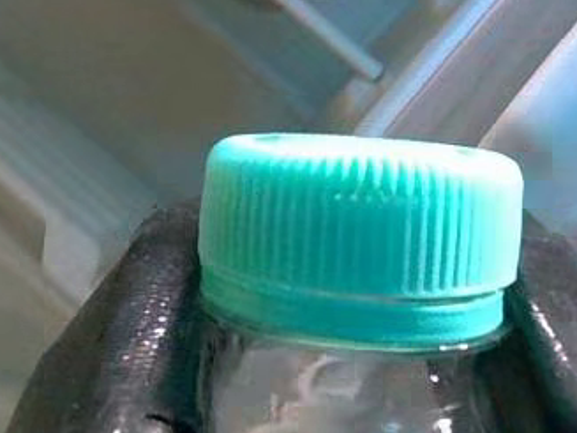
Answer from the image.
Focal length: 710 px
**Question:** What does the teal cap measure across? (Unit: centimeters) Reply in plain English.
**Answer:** The real width of the teal cap is roughly 1.9 centimetres.

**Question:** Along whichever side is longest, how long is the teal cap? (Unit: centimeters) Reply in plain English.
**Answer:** The actual length of the teal cap is close to 3.1 centimetres.

